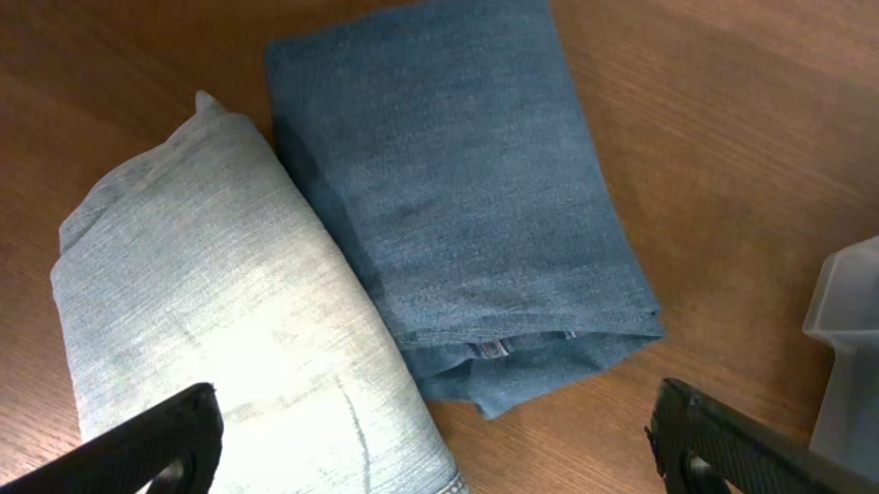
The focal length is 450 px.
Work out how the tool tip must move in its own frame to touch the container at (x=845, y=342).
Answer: Right 240 mm, down 92 mm, forward 140 mm.
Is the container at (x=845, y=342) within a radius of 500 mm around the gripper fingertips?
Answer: Yep.
